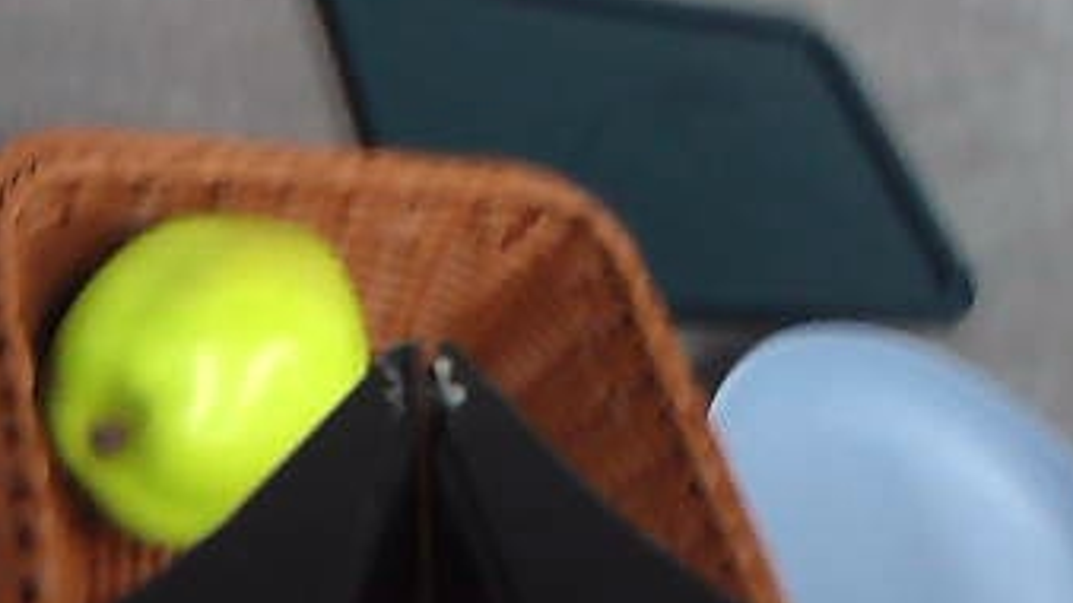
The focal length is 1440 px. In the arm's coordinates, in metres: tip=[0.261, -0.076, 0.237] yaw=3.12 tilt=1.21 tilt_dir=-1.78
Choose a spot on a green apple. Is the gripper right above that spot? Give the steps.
Green apple: pixel (214, 341)
Going straight down, the gripper lands: below the image
Error right in the image ≈ 0.022 m
Error up in the image ≈ 0.112 m
Image right, in the arm's axes = (cos(yaw), sin(yaw)) = (cos(3.12), sin(3.12)) = (-1.000, 0.022)
Image up, in the arm's axes = (-sin(yaw), cos(yaw)) = (-0.022, -1.000)
Move = error right × image right + error up × image up = 0.022 × (-1.000, 0.022) + 0.112 × (-0.022, -1.000) = (-0.024, -0.112) m
Target = tip + move = (0.261, -0.076) + (-0.024, -0.112) = (0.237, -0.188) m
Length of the move = √((-0.024)² + (-0.112)²) = 0.115 m
Lined up (within 0.02 m)? 0.115 ≥ 0.02, so no
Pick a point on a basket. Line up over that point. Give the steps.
Basket: pixel (496, 258)
Going straight down, the gripper lands: below the image
Error right in the image ≈ 0.116 m
Error up in the image ≈ 0.200 m
Image right, in the arm's axes = (cos(yaw), sin(yaw)) = (cos(3.12), sin(3.12)) = (-1.000, 0.022)
Image up, in the arm's axes = (-sin(yaw), cos(yaw)) = (-0.022, -1.000)
Move = error right × image right + error up × image up = 0.116 × (-1.000, 0.022) + 0.200 × (-0.022, -1.000) = (-0.120, -0.197) m
Target = tip + move = (0.261, -0.076) + (-0.120, -0.197) = (0.141, -0.273) m
Length of the move = √((-0.120)² + (-0.197)²) = 0.231 m
Lined up to begin with (within 0.02 m)? 0.231 ≥ 0.02, so no
